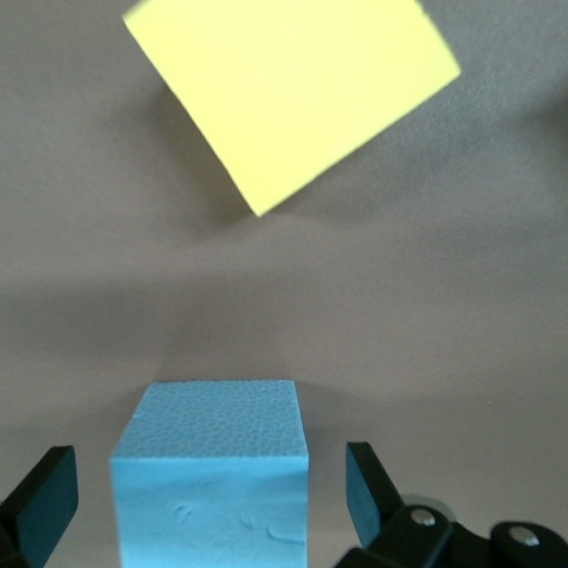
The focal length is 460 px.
Q1. how far r the fingers from the light blue foam cube at (208, 462)
Report lengths in centimetres. No need to be exact.
A1. ~3 centimeters

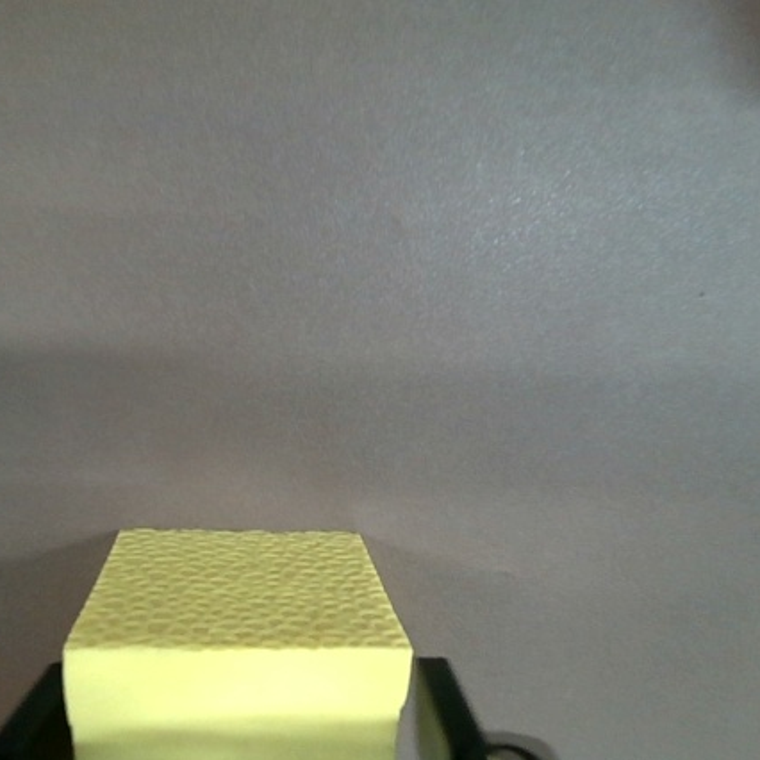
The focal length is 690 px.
Q2. how far r the fingers from the yellow block
Report lengths in centimetres. No need to be exact.
A2. ~5 centimeters

